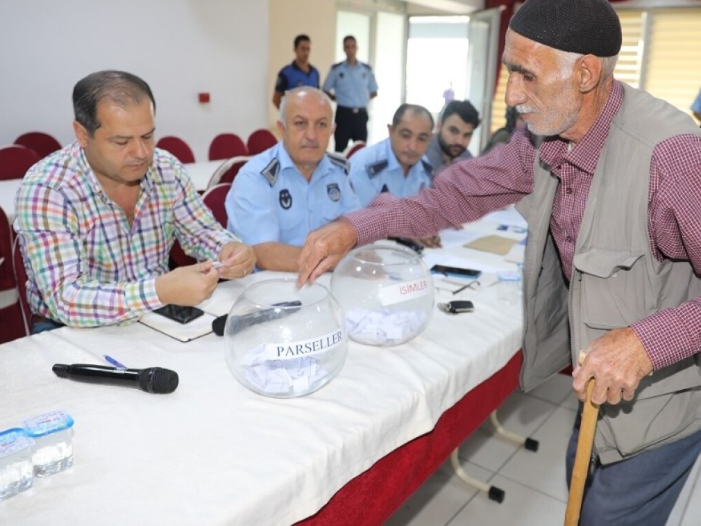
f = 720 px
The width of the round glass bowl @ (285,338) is 213 millimeters.
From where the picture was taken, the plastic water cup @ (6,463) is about 1013 millimeters away.
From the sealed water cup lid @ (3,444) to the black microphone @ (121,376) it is 262 millimeters.
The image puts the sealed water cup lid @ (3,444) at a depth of 1025 millimeters.
